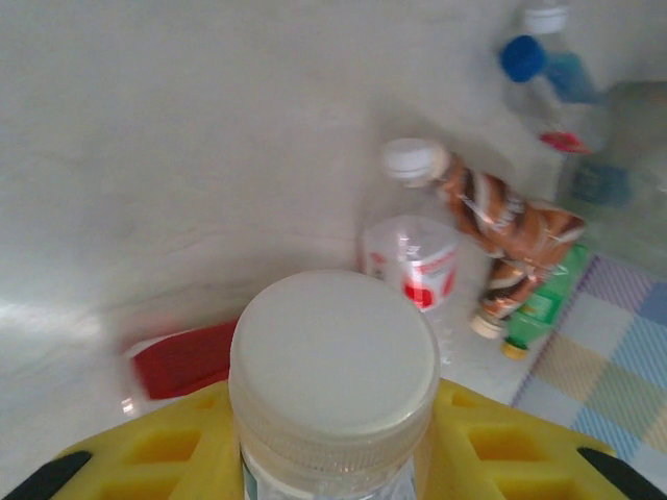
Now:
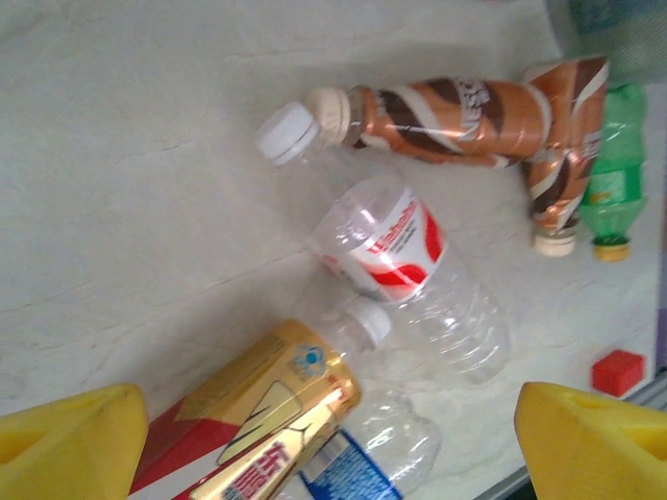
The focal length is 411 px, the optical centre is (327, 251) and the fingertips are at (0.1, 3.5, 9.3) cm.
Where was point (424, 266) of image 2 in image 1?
[437, 297]
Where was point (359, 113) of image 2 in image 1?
[448, 172]
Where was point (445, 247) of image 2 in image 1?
[452, 293]
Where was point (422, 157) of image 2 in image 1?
[459, 222]
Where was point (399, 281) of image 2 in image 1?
[417, 298]
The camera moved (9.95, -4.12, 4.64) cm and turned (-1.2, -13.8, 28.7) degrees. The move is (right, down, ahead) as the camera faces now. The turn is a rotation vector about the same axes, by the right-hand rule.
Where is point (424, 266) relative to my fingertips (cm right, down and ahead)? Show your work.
In image 1: (437, 297)
Lens distortion: small
Corrected for the turn = (437, 297) rotated by (1.2, 13.8, -28.7) degrees = (556, 202)
Parallax in x = 556 − 424 = 132 px
Pixels from centre = 556 − 327 = 229 px
Depth = (focal length × move right − pixels from centre × move ahead) ÷ parallax = (411 × 9.95 − 229 × 4.64) ÷ 132 = (4089.45 − 1062.56) ÷ 132 = 3026.89 ÷ 132 = 22.9 cm
Right of the camera = (x − centre x) × depth ÷ focal length = (424 − 327) × 22.9 ÷ 411 = 5.4 cm
Down from the camera = (y − centre y) × depth ÷ focal length = (266 − 251) × 22.9 ÷ 411 = 0.8 cm
Offset = (right, down, depth) − fingertips = (5.4, 0.8, 22.9) − (0.1, 3.5, 9.3) = (5.3, -2.7, 13.6) cm
Between the fingers? no
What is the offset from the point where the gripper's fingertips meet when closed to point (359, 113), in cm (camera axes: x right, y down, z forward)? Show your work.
In image 1: (448, 172)
Lens distortion: small
Corrected for the turn = (448, 172) rotated by (1.2, 13.8, -28.7) degrees = (499, 76)
Parallax in x = 499 − 359 = 140 px
Pixels from centre = 499 − 327 = 172 px
Depth = (focal length × move right − pixels from centre × move ahead) ÷ parallax = (411 × 9.95 − 172 × 4.64) ÷ 140 = (4089.45 − 798.08) ÷ 140 = 3291.37 ÷ 140 = 23.5 cm
Right of the camera = (x − centre x) × depth ÷ focal length = (359 − 327) × 23.5 ÷ 411 = 1.8 cm
Down from the camera = (y − centre y) × depth ÷ focal length = (113 − 251) × 23.5 ÷ 411 = -7.9 cm
Offset = (right, down, depth) − fingertips = (1.8, -7.9, 23.5) − (0.1, 3.5, 9.3) = (1.7, -11.4, 14.2) cm
Between the fingers? no
